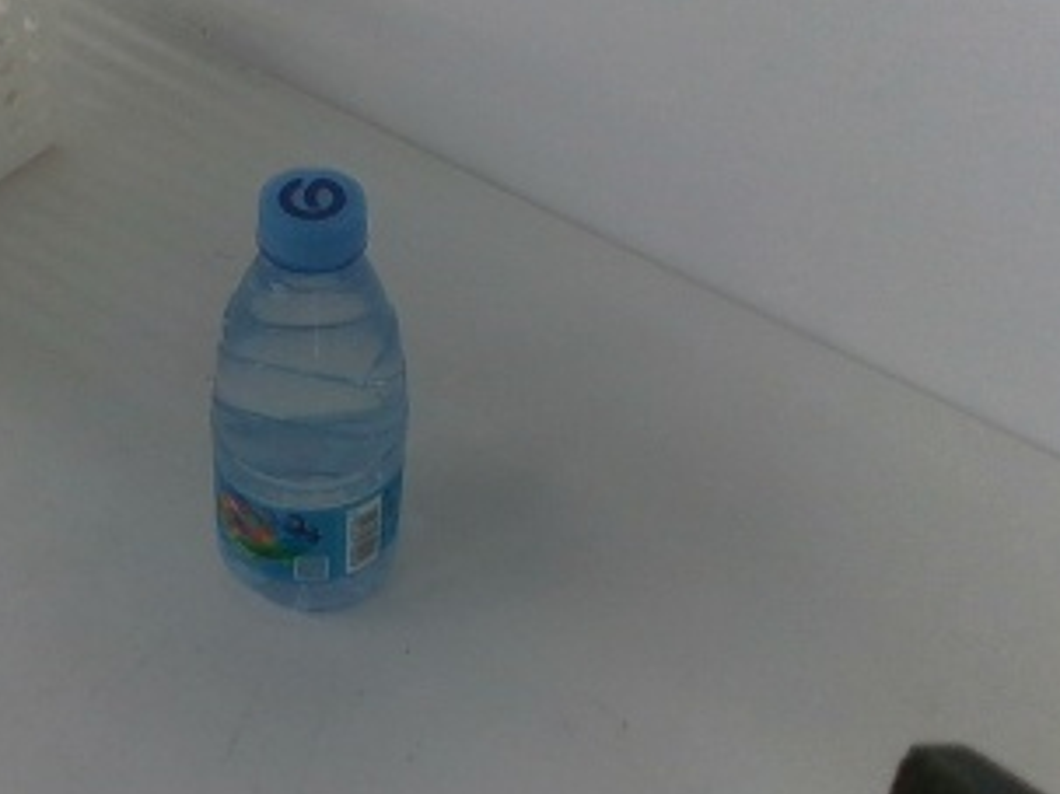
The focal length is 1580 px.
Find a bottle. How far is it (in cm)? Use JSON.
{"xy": [313, 376], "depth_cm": 47.1}
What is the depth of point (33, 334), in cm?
66.4
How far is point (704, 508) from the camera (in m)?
0.614
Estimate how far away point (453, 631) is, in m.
0.572
